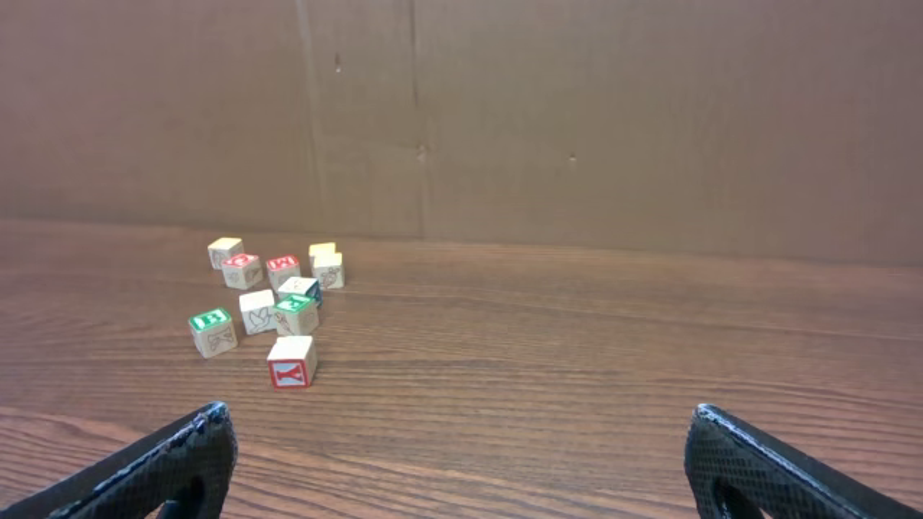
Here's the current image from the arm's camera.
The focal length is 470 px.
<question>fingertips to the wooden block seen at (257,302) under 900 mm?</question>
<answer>Yes.</answer>
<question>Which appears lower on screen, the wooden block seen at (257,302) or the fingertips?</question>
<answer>The fingertips.</answer>
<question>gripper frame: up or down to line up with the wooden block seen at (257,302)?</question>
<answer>Down.</answer>
